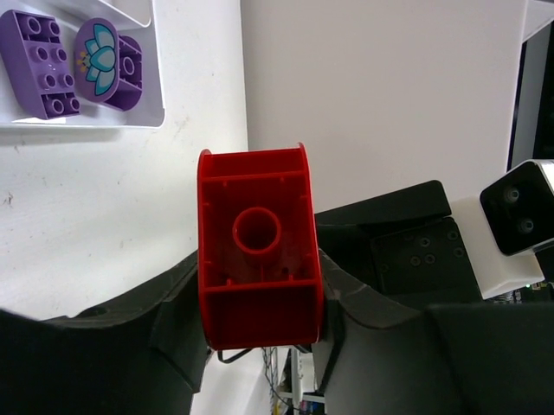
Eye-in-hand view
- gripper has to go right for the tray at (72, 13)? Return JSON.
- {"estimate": false}
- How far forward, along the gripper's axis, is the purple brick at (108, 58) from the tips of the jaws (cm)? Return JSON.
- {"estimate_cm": 16.8}
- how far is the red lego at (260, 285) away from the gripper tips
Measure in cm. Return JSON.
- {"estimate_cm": 5.5}
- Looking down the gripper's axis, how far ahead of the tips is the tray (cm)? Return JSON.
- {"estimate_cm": 19.7}
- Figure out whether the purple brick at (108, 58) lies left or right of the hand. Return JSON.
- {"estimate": "left"}
